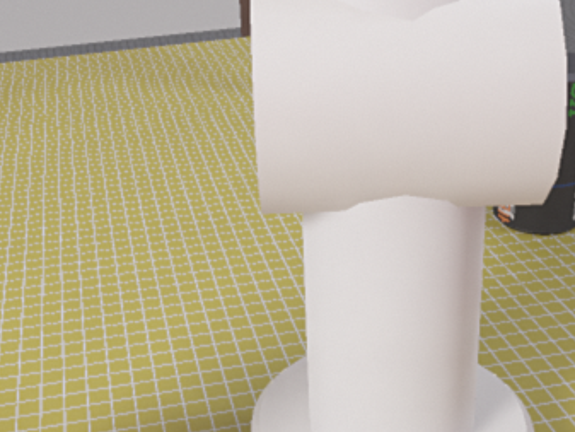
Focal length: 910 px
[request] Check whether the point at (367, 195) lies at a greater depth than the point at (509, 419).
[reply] no
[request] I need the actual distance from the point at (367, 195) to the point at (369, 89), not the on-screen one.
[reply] As the crow flies, the point at (367, 195) to the point at (369, 89) is 4.5 centimetres.
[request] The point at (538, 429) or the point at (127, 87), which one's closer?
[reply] Of the point at (127, 87) and the point at (538, 429), the one in front from the camera's view is the point at (538, 429).
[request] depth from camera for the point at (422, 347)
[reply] The camera sees the point at (422, 347) at a depth of 38.0 centimetres.
